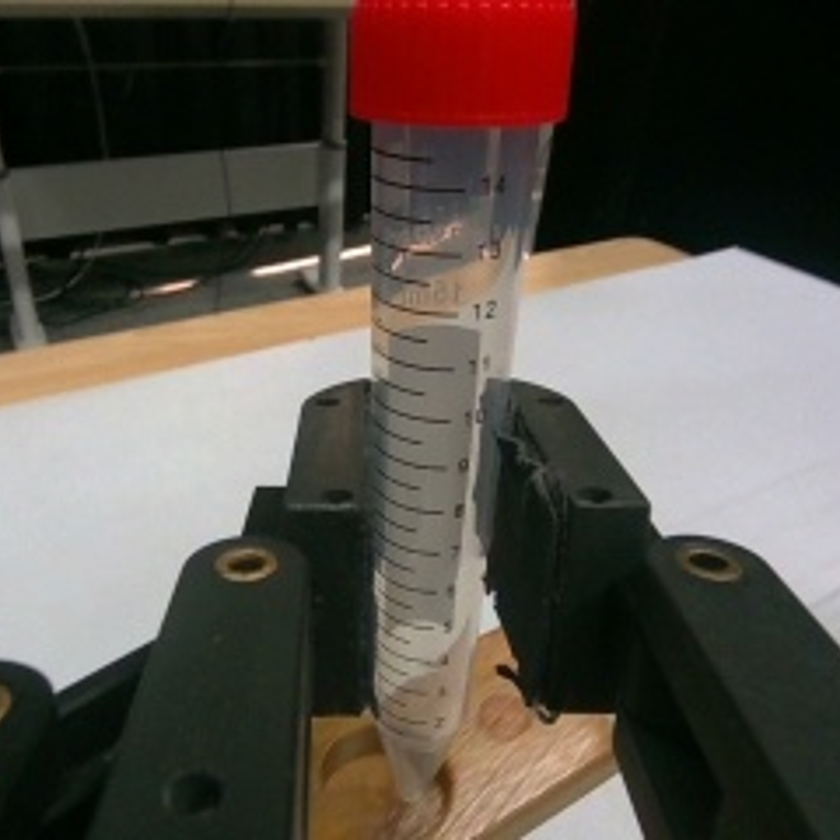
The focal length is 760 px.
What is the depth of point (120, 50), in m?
1.760
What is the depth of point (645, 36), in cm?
127.6
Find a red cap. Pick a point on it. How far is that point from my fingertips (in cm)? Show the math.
Where the fingertips would meet: pixel (425, 471), depth: about 11.4 cm
Red cap: pixel (460, 61), depth: about 6.2 cm
Forward = object depth - fingertip depth = 6.2 - 11.4 = -5.2 cm
Right of the fingertips: about -0.1 cm
Down from the fingertips: about -3.7 cm
Straight-line distance = sqrt(forward^2 + right^2 + down^2) = sqrt((-5.2)^2 + (-0.1)^2 + (-3.7)^2) = 6.4 cm
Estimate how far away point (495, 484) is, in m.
0.088
